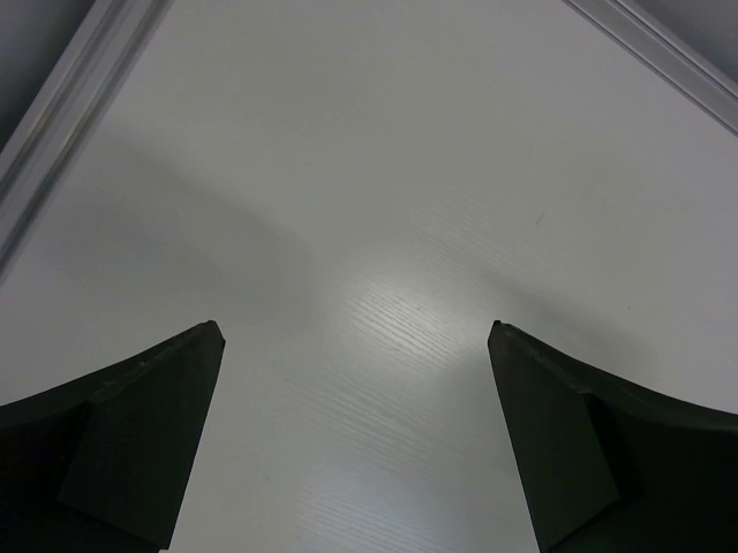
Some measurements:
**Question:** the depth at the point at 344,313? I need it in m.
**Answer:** 0.361

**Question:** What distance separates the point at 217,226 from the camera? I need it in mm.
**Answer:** 339

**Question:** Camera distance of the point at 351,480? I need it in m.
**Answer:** 0.367

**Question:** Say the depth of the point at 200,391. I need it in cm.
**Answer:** 13.3

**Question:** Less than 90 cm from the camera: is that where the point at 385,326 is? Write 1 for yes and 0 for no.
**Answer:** 1

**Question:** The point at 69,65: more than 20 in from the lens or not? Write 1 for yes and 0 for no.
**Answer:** 0

